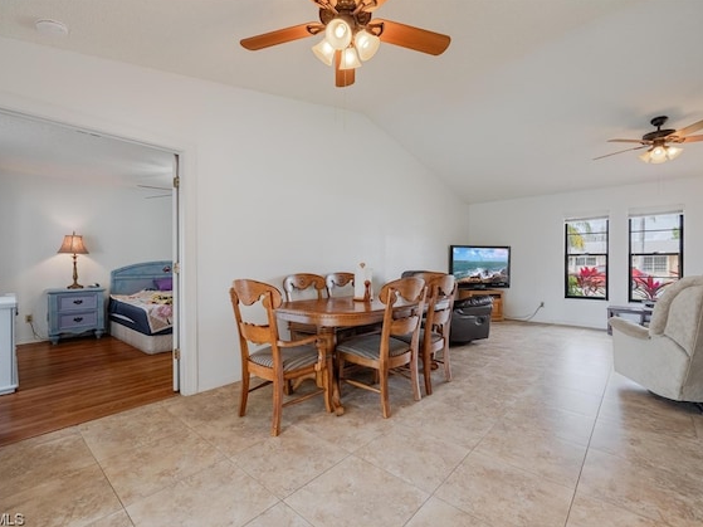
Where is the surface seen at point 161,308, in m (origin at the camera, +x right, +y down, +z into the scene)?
(-2.28, 0.54, 3.93)

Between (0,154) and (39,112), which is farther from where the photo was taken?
(0,154)

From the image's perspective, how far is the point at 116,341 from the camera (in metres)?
4.57

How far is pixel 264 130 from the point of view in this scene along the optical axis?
3.27 m

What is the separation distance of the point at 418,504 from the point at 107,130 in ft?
9.85

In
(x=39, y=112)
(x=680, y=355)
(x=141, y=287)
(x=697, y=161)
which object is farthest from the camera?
(x=141, y=287)

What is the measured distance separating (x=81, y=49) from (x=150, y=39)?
0.47m

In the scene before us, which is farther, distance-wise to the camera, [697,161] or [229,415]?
[697,161]

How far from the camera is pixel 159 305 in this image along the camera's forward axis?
13.2 ft

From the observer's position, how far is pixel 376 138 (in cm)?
464

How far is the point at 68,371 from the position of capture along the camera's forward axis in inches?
129

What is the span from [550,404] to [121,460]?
291 centimetres

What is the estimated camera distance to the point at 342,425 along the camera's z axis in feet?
7.37

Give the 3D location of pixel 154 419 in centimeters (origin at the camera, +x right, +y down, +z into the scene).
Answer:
(-139, 110, 231)

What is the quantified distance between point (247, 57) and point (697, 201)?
20.2 feet

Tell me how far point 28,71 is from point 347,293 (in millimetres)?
3285

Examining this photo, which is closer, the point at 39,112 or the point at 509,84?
the point at 39,112

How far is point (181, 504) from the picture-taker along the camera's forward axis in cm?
150

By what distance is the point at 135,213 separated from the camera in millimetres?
5533

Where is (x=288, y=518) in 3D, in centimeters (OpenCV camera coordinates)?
(-27, 110, 143)

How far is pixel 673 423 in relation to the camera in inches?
91.4

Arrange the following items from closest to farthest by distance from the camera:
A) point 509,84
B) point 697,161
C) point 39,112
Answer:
point 39,112, point 509,84, point 697,161

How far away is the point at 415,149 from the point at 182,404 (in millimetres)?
4514
